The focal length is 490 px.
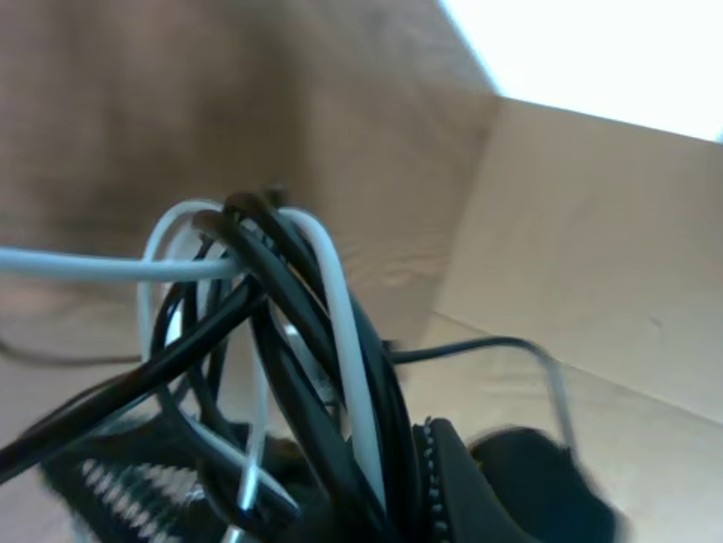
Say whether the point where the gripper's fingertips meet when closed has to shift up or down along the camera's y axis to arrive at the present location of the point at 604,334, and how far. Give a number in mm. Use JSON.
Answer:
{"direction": "down", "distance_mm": 70}

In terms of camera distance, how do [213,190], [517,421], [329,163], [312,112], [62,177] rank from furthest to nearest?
[517,421]
[329,163]
[312,112]
[213,190]
[62,177]

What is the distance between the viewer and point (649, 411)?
748mm

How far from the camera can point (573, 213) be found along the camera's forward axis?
2.606 feet

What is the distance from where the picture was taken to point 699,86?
568 mm

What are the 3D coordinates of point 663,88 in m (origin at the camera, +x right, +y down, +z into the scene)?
(0.395, -0.240, 0.603)

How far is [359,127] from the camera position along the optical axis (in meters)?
0.494

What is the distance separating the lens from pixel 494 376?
0.866 metres

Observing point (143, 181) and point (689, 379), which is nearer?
point (143, 181)

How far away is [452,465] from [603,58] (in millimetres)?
656

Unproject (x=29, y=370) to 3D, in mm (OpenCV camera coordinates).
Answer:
(-186, 56, 291)

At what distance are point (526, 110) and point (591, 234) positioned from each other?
24.1cm

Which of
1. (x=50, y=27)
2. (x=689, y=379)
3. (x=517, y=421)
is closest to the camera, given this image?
(x=50, y=27)

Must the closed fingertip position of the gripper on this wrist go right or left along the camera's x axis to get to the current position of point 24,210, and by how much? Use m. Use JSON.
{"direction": "left", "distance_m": 0.176}

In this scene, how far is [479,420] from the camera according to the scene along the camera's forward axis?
882mm

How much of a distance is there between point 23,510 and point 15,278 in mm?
156

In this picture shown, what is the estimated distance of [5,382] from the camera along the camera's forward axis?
0.282 meters

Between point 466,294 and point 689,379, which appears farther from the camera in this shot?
point 466,294

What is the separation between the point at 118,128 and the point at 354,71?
0.779 feet

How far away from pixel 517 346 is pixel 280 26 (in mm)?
666

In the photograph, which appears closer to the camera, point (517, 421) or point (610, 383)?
point (610, 383)

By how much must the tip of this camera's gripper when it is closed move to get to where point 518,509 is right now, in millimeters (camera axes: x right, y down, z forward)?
(51, 55, 84)

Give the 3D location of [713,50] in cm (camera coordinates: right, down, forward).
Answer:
(37.4, -23.5, 48.4)

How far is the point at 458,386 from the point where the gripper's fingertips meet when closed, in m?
0.842

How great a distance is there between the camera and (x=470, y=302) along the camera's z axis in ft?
2.892

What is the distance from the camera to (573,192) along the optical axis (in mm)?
792

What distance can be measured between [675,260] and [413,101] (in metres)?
0.491
